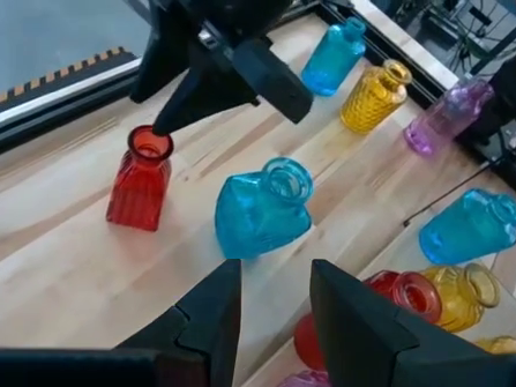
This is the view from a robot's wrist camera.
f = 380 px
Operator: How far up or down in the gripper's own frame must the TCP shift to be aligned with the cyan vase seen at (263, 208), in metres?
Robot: down 0.051 metres
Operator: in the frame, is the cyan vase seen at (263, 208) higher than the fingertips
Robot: yes
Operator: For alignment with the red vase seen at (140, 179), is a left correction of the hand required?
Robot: yes
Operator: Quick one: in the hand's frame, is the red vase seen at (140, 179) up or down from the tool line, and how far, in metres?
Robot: down 0.028 metres
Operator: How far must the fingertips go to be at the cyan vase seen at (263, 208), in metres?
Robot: 0.210 metres
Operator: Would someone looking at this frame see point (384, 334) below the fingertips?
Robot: yes
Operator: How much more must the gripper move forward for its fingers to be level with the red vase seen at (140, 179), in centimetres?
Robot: 21.2 centimetres
